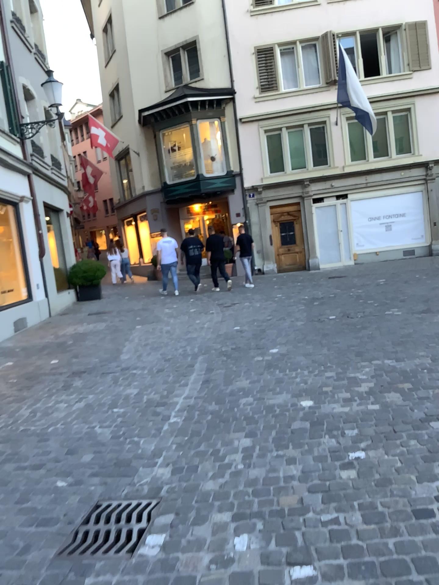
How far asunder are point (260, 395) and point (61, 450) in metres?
1.54

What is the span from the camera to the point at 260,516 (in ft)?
7.32

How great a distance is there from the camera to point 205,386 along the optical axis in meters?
4.38

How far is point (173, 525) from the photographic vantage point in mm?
2279

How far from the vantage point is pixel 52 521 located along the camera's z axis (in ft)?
8.05

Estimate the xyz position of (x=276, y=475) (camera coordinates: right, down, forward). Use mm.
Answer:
(308, 1001, 2578)

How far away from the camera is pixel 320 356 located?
4809 mm

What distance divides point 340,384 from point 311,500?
1694mm

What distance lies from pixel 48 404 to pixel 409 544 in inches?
129

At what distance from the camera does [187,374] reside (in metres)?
4.84

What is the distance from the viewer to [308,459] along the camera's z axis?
2697 millimetres

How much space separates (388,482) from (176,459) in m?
1.24

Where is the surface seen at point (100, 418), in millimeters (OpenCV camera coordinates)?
(-924, 1036, 3824)

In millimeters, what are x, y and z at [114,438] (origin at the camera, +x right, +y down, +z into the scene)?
(-725, 1063, 3396)

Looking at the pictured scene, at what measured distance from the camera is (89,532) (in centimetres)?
235

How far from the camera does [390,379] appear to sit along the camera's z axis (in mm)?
3830
